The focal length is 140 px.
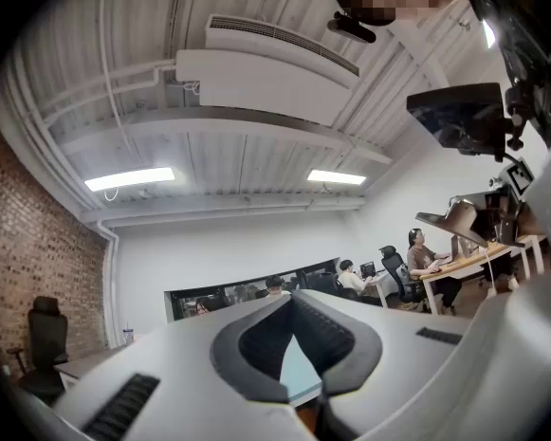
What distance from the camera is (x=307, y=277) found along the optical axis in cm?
274.0

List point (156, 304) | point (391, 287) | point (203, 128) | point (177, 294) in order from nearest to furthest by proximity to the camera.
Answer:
point (203, 128) → point (156, 304) → point (177, 294) → point (391, 287)

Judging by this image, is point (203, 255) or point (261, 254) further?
point (261, 254)

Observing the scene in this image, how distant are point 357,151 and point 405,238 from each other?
6.113 feet

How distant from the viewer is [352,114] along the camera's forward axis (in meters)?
1.504

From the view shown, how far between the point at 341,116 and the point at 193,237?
289.9 cm

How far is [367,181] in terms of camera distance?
106.49 inches

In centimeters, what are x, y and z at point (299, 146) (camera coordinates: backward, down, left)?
(-192.1, -107.1, -33.7)

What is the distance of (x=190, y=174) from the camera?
1874mm

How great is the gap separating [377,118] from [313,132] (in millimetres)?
1192

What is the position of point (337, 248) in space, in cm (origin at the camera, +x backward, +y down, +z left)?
(-300.1, 63.5, -137.6)

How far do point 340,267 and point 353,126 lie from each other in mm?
2182

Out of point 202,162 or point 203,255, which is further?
point 203,255

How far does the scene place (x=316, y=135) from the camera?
147.0cm

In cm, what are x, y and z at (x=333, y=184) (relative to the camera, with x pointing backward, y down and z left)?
(-284.4, -76.6, -121.6)

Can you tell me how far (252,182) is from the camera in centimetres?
240.8

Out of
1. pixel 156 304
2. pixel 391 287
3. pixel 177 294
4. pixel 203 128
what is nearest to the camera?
pixel 203 128

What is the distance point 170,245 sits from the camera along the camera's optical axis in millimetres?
2078

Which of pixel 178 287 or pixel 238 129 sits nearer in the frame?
pixel 238 129

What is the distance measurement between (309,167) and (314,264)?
1.843 meters

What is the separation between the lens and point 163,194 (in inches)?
80.53

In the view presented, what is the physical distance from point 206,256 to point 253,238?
2.902ft

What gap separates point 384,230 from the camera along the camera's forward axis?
8.190 ft
